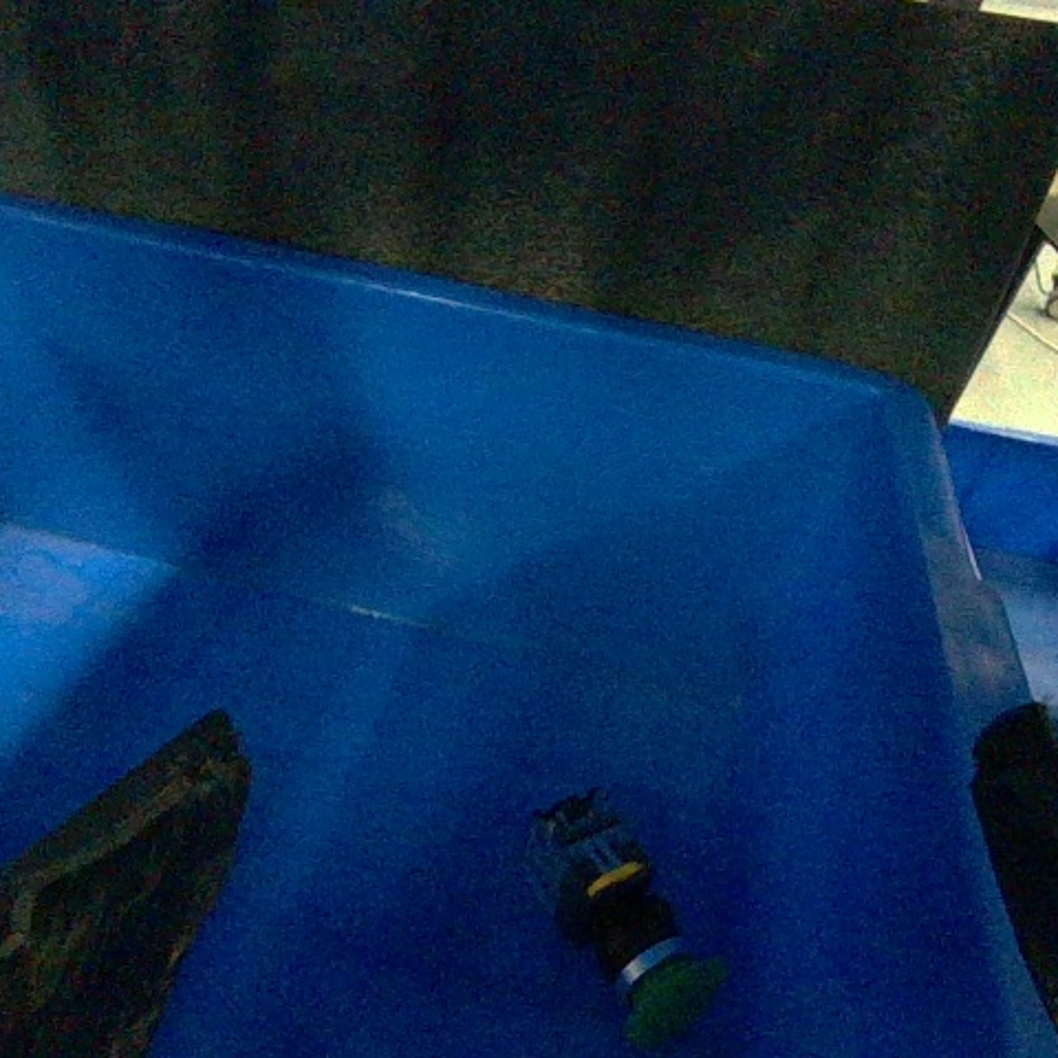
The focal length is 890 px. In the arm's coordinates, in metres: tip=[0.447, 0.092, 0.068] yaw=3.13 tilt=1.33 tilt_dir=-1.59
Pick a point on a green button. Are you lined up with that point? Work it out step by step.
Green button: pixel (624, 922)
Spot straight below the gripper: below the image
Offset right in the image ≈ 0.030 m
Offset up in the image ≈ 0.064 m
Image right, in the arm's axes = (cos(yaw), sin(yaw)) = (cos(3.13), sin(3.13)) = (-1.000, 0.012)
Image up, in the arm's axes = (-sin(yaw), cos(yaw)) = (-0.012, -1.000)
Move = offset right × image right + offset up × image up = 0.030 × (-1.000, 0.012) + 0.064 × (-0.012, -1.000) = (-0.031, -0.064) m
Target = tip + move = (0.447, 0.092) + (-0.031, -0.064) = (0.416, 0.028) m
Length of the move = √((-0.031)² + (-0.064)²) = 0.071 m
Lined up (within 0.02 m)? 0.071 ≥ 0.02, so no
